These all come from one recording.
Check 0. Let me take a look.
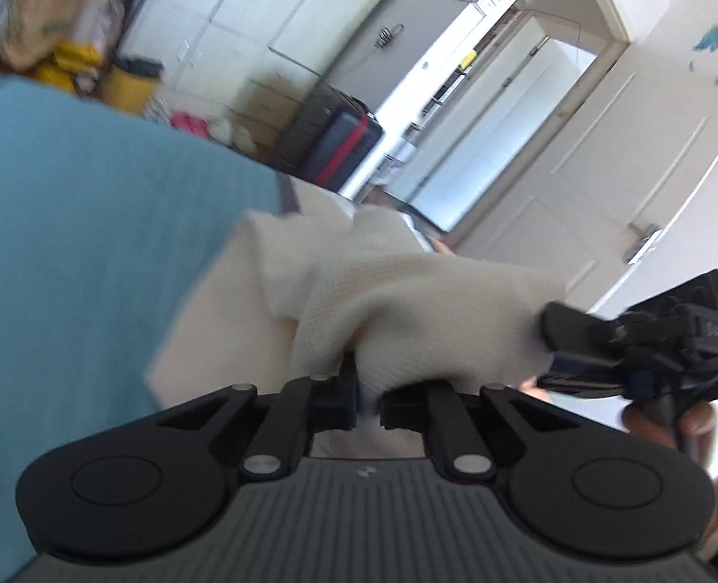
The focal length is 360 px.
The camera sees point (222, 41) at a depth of 1.27 m.
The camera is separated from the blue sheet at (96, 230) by 0.22 m.
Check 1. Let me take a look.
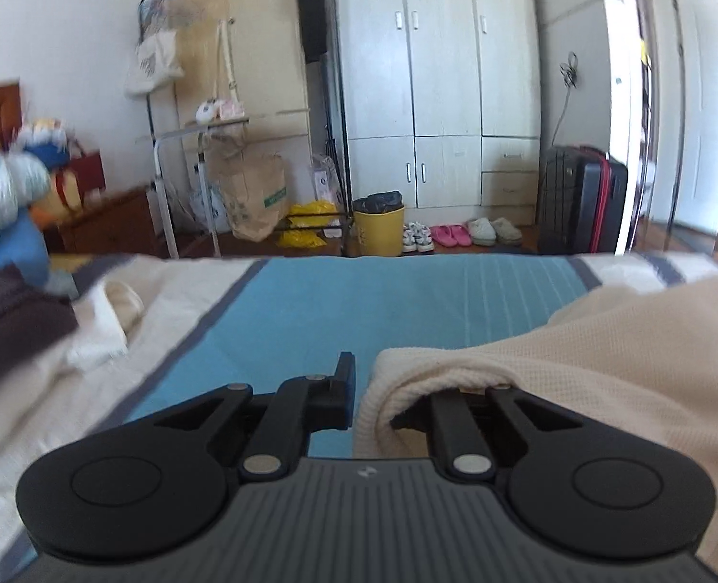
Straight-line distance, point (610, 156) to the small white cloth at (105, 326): 1.40 m.
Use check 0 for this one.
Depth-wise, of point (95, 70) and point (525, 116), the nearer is point (95, 70).
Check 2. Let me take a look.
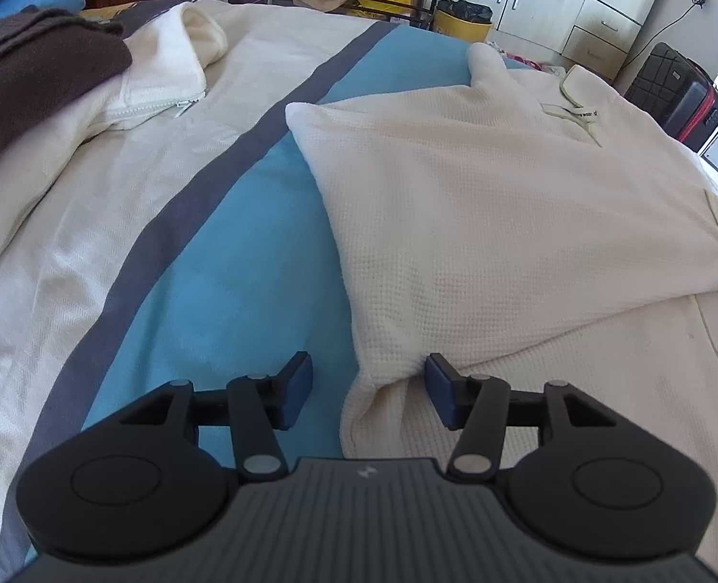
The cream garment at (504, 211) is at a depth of 0.19 m.
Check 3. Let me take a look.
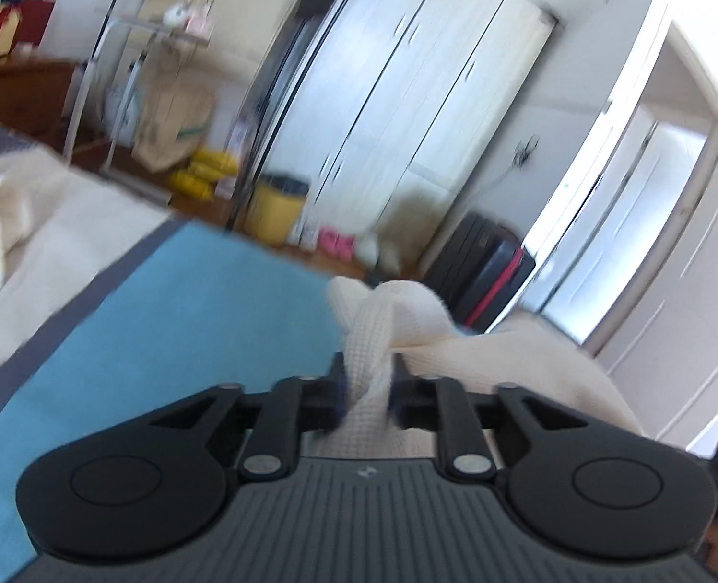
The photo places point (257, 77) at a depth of 1.41 m.
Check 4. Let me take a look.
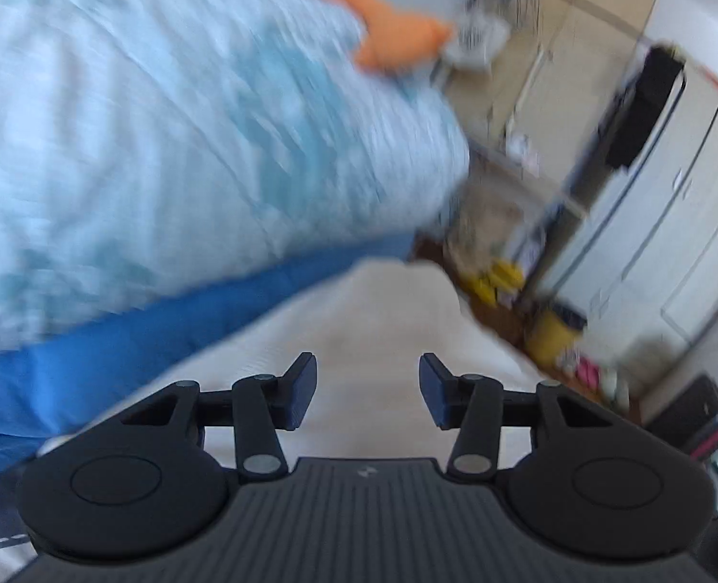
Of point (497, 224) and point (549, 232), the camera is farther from point (549, 232).
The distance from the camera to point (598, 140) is 1.37 m.
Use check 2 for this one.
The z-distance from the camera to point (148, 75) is 0.22 m.
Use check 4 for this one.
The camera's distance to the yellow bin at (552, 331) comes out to 1.41 m.
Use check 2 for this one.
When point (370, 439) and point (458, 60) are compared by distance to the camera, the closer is point (370, 439).
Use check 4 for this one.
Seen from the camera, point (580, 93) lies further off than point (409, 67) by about 1.06 m.
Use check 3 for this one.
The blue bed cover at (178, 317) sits 0.31 m from the camera.
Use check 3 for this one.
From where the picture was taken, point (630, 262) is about 2.13 m away.
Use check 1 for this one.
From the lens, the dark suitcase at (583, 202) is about 0.96 m away.
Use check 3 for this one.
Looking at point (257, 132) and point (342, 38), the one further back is point (257, 132).
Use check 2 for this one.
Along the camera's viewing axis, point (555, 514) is 0.04 m out.
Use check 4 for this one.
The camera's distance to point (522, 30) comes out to 1.29 m.
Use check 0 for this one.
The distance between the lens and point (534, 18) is 1.91 m.
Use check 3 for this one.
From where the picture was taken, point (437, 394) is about 0.09 m away.
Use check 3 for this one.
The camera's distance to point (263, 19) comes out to 1.26 m.
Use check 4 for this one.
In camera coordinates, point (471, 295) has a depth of 1.67 m.
